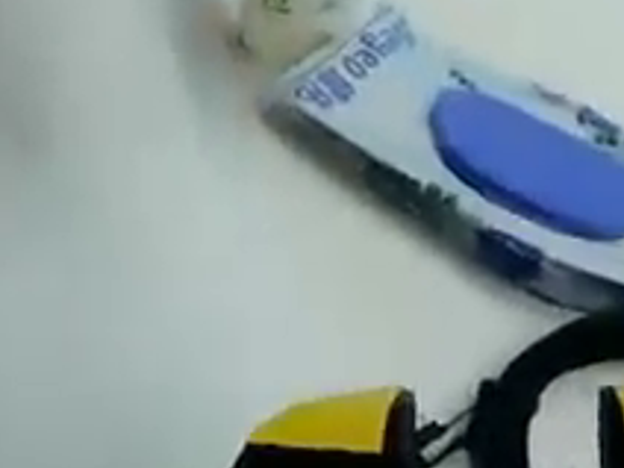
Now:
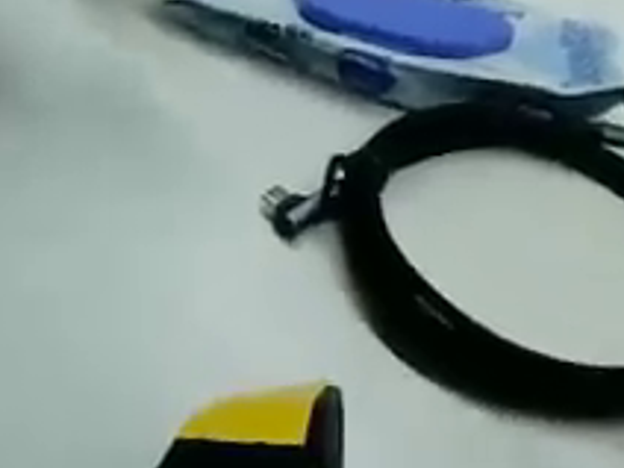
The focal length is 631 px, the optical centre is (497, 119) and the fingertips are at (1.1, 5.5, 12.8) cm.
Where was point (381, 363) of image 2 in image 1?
out of view
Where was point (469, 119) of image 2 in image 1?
[617, 325]
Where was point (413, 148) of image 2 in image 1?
[558, 361]
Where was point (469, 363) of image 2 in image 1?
out of view
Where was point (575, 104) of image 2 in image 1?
out of view
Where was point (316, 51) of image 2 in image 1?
[457, 218]
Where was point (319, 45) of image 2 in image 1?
[463, 216]
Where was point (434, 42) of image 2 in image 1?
[582, 220]
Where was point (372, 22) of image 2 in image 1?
[521, 184]
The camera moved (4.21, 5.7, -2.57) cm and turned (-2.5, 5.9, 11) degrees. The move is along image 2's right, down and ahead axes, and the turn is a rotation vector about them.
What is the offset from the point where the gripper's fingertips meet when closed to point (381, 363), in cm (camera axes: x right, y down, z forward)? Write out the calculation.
In image 1: out of view, so can't triangulate
Depth ≈ 15.1 cm
Right of the camera ≈ -3.0 cm
Down from the camera ≈ 6.3 cm
Offset = (right, down, depth) − fingertips = (-3.0, 6.3, 15.1) − (1.1, 5.5, 12.8) = (-4.1, 0.8, 2.3) cm
Between the fingers? no
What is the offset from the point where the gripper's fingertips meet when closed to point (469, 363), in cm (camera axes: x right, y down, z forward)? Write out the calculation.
In image 1: out of view, so can't triangulate
Depth ≈ 14.9 cm
Right of the camera ≈ -0.7 cm
Down from the camera ≈ 6.1 cm
Offset = (right, down, depth) − fingertips = (-0.7, 6.1, 14.9) − (1.1, 5.5, 12.8) = (-1.8, 0.6, 2.1) cm
Between the fingers? no
